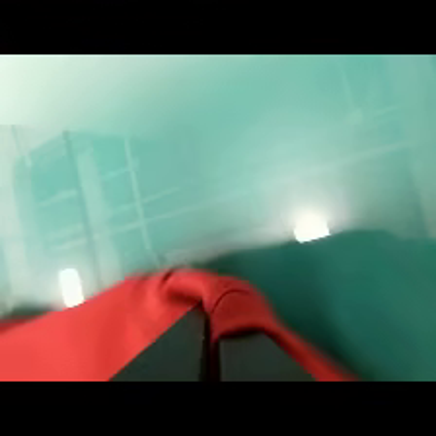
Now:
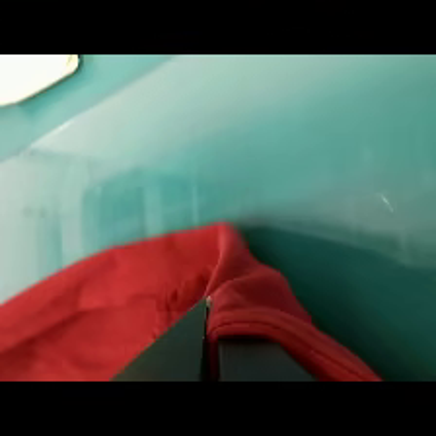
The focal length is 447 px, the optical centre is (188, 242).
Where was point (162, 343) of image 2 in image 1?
on the gripper
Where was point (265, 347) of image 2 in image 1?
on the gripper
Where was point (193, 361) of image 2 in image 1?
on the gripper
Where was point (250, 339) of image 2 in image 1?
on the gripper
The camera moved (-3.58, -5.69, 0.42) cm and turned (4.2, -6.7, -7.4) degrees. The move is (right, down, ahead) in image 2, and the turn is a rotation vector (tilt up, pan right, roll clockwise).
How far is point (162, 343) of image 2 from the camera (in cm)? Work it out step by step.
Same point in image 1: it moves with the camera, so can't triangulate
Depth ≈ 12.4 cm
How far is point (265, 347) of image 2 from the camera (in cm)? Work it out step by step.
Same point in image 1: it moves with the camera, so can't triangulate
Depth ≈ 12.3 cm
